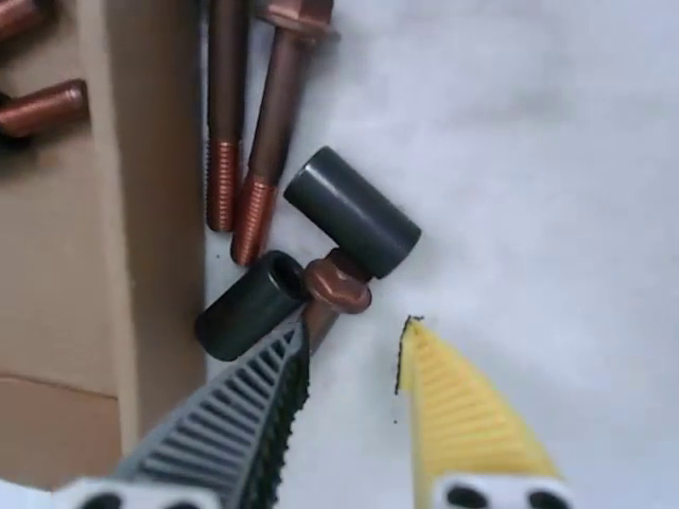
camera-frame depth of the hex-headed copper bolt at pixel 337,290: 0.15 m
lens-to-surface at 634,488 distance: 0.16 m
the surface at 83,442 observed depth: 0.17 m
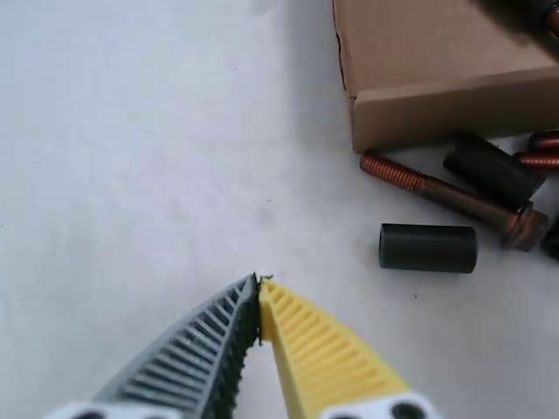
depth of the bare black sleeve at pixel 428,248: 0.15 m
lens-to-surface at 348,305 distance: 0.16 m
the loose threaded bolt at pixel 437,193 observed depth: 0.17 m
